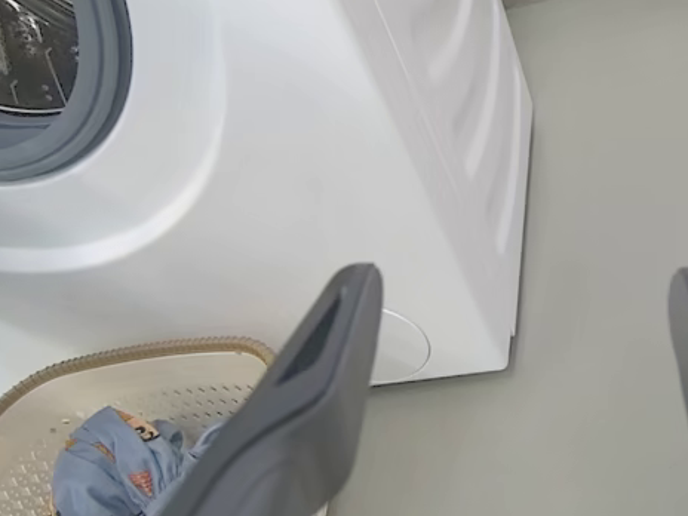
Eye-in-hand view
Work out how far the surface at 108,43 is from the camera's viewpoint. 46.9 cm.
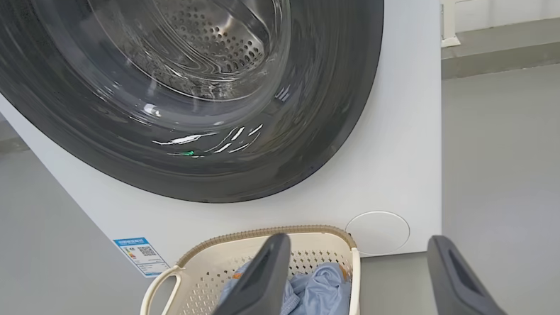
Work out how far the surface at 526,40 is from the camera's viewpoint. 100.7 cm.
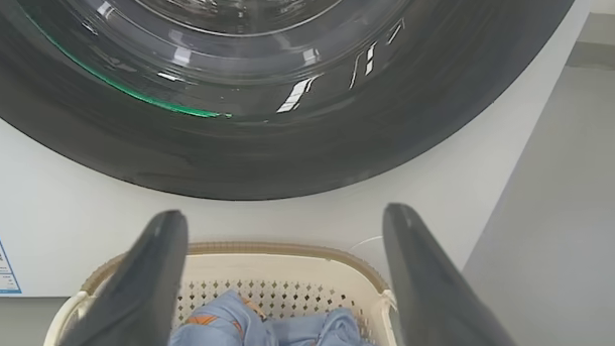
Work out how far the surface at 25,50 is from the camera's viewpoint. 33.0 cm.
